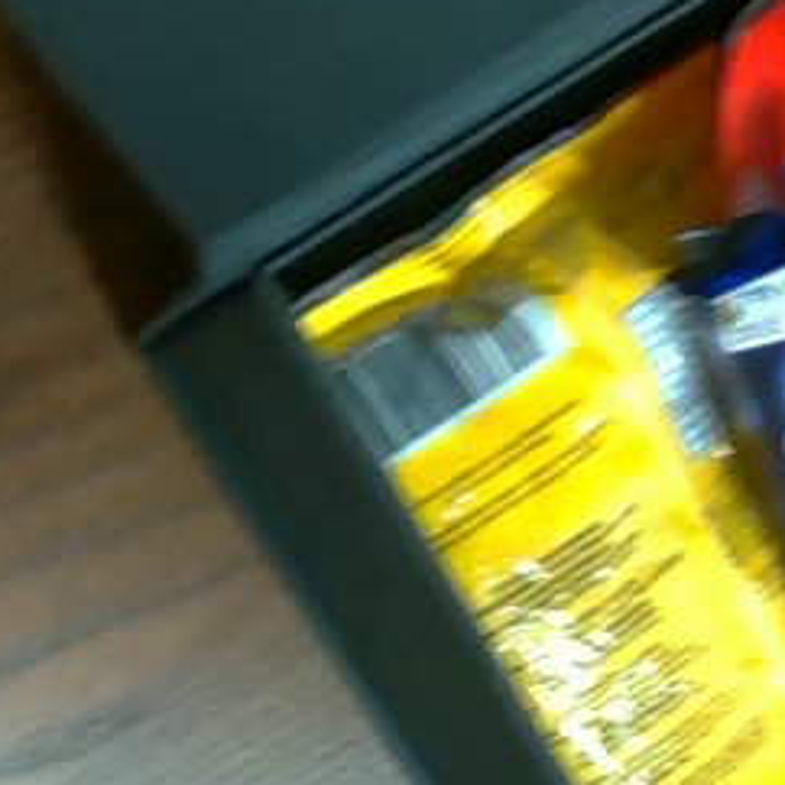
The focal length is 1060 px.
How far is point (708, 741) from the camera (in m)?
0.187
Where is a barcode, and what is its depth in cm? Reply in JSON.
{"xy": [442, 364], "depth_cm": 16.9}
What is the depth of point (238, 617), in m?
0.208
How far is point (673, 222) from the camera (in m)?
0.180
